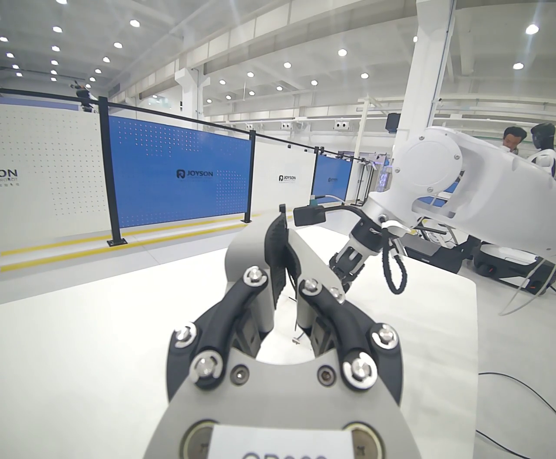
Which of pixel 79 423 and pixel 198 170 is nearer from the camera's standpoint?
pixel 79 423

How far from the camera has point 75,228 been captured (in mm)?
1416

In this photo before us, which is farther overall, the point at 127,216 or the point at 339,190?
the point at 339,190

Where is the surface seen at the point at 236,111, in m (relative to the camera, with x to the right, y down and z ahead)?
(-1.335, -3.347, 5.733)

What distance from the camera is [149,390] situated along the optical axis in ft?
0.753

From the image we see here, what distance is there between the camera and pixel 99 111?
4.286 ft

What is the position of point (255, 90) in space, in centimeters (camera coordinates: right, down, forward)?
(-77.1, -378.3, 549.0)

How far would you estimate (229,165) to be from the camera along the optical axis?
91.89 inches

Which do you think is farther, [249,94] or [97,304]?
[249,94]

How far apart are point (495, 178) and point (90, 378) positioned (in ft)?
1.751

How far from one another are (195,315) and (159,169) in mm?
1860

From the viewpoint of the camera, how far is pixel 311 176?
3.386 m

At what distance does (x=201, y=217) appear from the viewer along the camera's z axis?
228.5cm

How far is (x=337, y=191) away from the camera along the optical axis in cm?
406.5

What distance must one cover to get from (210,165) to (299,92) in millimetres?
4470

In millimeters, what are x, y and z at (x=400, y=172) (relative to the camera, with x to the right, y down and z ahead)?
(153, -75, 267)

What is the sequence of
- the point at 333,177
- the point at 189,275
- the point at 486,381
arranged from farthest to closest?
1. the point at 333,177
2. the point at 486,381
3. the point at 189,275

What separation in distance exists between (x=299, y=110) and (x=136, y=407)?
6.208 metres

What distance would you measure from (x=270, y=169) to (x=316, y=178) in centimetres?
102.8

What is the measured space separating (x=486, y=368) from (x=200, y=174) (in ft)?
8.553

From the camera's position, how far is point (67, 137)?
3.996ft

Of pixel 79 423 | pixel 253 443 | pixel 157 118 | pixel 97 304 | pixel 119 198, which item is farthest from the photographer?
pixel 157 118

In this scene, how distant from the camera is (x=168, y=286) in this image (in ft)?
1.380
